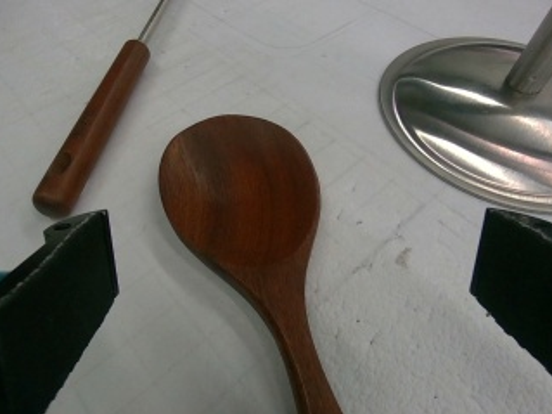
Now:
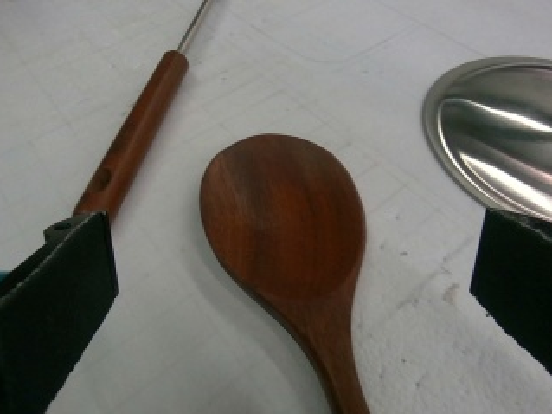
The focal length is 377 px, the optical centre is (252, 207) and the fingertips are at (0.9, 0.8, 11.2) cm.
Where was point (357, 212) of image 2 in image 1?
[312, 185]
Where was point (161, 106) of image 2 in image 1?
[122, 93]
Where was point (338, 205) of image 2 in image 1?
[294, 179]
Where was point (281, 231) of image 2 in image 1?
[239, 205]
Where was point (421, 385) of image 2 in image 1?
[374, 342]
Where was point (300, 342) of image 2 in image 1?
[256, 306]
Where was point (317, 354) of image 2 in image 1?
[271, 316]
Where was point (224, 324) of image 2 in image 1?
[184, 296]
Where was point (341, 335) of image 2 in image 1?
[295, 297]
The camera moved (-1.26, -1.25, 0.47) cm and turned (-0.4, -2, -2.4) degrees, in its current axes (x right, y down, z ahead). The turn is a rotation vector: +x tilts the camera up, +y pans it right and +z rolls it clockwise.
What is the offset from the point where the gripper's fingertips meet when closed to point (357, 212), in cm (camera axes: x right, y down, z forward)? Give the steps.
Match in image 1: (312, 185)
Lens distortion: small
Corrected for the turn = (312, 185) rotated by (0.4, 2, 2.4) degrees = (327, 185)
Disparity in x = 327 - 357 = -30 px
Pixels from centre = 327 - 252 = 75 px
Depth = (focal length * move right - pixels from centre * move ahead) / disparity = (377 * (-1.26) - 75 * 0.47) / (-30) = (-475.02 - 35.25) / (-30) = -510.27 / (-30) = 17.0 cm
Right of the camera = (x - centre x) * depth / focal length = (357 - 252) * 17.0 / 377 = 4.7 cm
Down from the camera = (y - centre y) * depth / focal length = (212 - 207) * 17.0 / 377 = 0.2 cm
Offset = (right, down, depth) - fingertips = (4.7, 0.2, 17.0) - (0.9, 0.8, 11.2) = (3.8, -0.6, 5.8) cm
Is that point where the fingertips would close? no
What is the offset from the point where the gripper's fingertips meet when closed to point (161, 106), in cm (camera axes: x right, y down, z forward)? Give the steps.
Match in image 1: (122, 93)
Lens distortion: small
Corrected for the turn = (122, 93) rotated by (0.4, 2, 2.4) degrees = (141, 86)
Disparity in x = 141 - 161 = -20 px
Pixels from centre = 141 - 252 = -111 px
Depth = (focal length * move right - pixels from centre * move ahead) / disparity = (377 * (-1.26) - (-111) * 0.47) / (-20) = (-475.02 - (-52.17)) / (-20) = -422.85 / (-20) = 21.1 cm
Right of the camera = (x - centre x) * depth / focal length = (161 - 252) * 21.1 / 377 = -5.1 cm
Down from the camera = (y - centre y) * depth / focal length = (106 - 207) * 21.1 / 377 = -5.7 cm
Offset = (right, down, depth) - fingertips = (-5.1, -5.7, 21.1) - (0.9, 0.8, 11.2) = (-6.0, -6.5, 9.9) cm
Is that point where the fingertips would close? no
